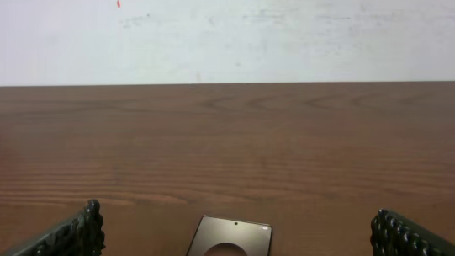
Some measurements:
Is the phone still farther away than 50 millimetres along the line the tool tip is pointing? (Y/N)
Y.
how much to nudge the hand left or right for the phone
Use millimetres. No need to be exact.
Left 16 millimetres.
